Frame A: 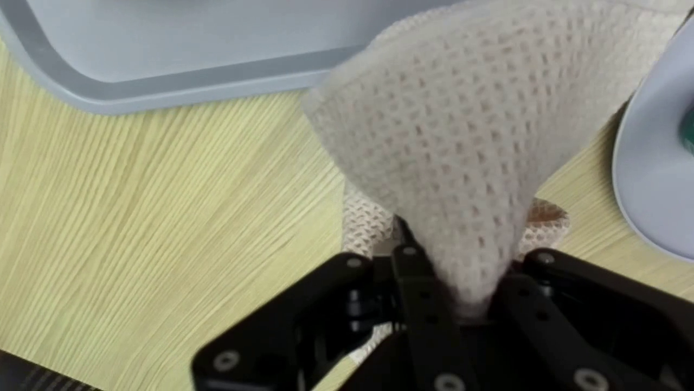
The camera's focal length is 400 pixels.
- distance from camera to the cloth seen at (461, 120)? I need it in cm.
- 10.9 centimeters
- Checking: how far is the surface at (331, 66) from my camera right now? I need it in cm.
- 26.7 centimeters
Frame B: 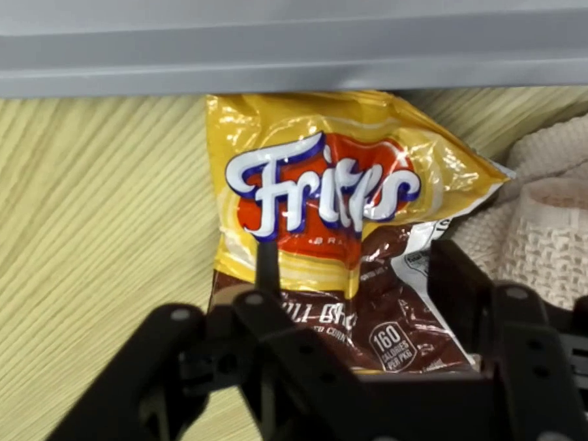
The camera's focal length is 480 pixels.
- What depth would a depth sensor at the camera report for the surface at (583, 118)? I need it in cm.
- 17.8 centimeters
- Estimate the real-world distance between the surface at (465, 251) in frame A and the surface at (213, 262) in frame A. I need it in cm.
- 34.0 centimeters
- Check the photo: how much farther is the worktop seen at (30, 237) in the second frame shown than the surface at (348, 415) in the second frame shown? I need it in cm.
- 17.5 centimeters
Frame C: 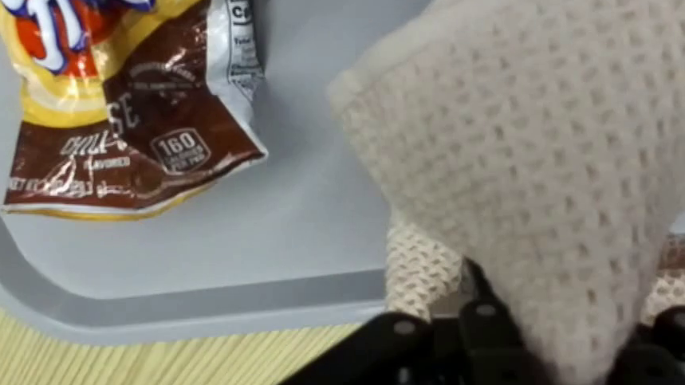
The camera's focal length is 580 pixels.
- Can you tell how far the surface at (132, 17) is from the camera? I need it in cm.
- 22.2 centimeters
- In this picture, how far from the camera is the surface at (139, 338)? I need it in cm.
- 30.8 centimeters
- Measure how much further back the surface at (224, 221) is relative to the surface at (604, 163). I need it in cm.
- 17.8 centimeters
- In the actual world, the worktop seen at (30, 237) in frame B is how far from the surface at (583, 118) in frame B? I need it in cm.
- 26.2 centimeters
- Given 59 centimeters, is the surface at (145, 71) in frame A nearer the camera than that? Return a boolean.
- True
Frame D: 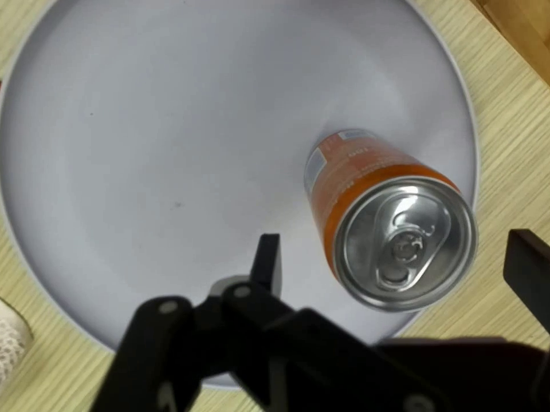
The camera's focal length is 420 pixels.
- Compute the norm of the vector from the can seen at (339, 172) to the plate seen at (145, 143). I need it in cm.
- 12.4 centimeters
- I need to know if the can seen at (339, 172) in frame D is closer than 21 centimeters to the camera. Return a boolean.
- True
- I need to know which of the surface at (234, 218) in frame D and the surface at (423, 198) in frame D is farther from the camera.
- The surface at (234, 218) in frame D
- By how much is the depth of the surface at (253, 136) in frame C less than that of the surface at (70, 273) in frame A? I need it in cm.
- 21.8 centimeters
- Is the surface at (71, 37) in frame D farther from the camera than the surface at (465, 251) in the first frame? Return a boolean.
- True
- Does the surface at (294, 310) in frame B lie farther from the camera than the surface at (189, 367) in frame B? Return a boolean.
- True
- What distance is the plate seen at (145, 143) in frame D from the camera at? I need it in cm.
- 24.2 centimeters
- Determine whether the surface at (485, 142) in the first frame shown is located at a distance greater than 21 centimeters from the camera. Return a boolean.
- False
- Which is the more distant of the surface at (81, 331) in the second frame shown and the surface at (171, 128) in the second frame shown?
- The surface at (81, 331) in the second frame shown
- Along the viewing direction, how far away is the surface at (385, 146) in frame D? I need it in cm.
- 18.5 centimeters
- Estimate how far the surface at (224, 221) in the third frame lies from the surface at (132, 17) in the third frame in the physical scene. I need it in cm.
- 10.2 centimeters
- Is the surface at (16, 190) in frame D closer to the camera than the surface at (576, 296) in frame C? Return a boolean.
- False
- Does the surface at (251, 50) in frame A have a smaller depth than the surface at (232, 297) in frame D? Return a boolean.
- False
